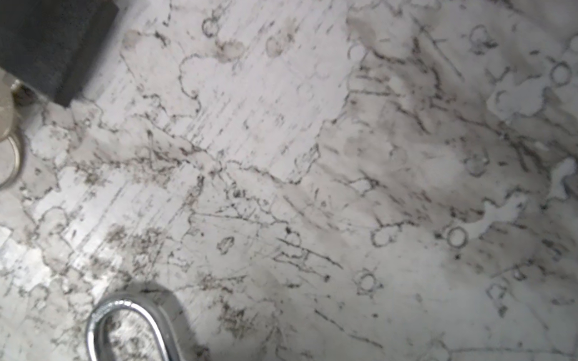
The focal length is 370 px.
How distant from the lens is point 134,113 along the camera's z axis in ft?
0.33

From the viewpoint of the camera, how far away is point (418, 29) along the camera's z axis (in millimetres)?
106

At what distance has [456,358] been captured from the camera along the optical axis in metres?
0.11

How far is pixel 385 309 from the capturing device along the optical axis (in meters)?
0.11

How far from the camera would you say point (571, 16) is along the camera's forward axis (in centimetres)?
10.9

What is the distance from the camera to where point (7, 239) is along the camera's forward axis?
9.7 cm

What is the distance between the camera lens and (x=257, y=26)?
0.337 feet

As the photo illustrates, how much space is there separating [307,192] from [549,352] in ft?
0.26

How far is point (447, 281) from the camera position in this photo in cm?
10.7

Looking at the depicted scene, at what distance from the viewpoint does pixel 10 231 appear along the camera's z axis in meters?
0.10

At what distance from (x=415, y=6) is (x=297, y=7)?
31 millimetres

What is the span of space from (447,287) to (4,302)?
0.415 ft

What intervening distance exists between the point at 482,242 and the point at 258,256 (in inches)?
2.40

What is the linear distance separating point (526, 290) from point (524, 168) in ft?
0.10

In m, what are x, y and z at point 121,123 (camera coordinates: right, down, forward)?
(-0.047, -0.015, 0.100)

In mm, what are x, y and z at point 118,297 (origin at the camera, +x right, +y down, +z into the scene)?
(-48, 31, 97)

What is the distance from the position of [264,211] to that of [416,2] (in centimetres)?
6.5

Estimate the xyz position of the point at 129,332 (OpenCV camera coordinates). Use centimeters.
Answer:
(-4.7, 4.1, 10.0)
